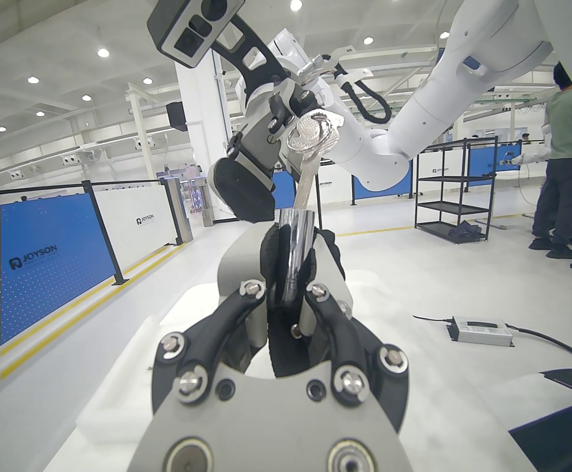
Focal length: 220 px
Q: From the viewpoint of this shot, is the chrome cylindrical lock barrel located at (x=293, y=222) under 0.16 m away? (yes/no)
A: yes
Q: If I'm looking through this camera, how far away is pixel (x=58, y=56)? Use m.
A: I'd say 3.55 m.
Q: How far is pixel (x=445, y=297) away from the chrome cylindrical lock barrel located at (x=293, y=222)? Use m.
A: Looks like 1.88 m.
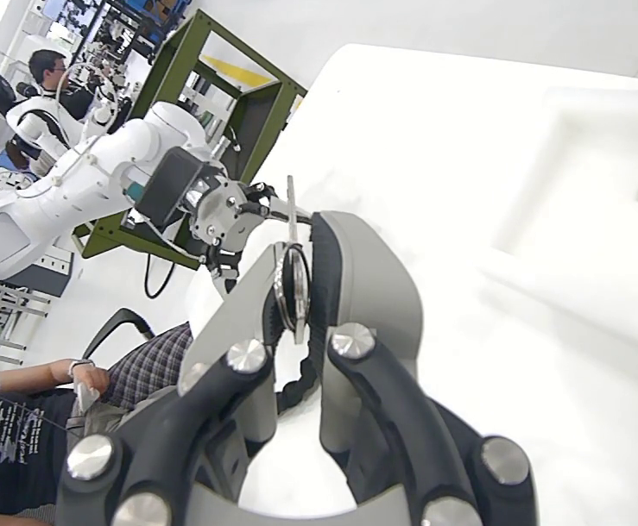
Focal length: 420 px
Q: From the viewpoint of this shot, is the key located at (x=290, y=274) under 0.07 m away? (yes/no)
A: no
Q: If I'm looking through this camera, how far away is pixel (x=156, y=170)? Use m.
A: I'd say 0.36 m.
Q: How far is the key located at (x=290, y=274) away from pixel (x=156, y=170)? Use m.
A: Looks like 0.30 m.
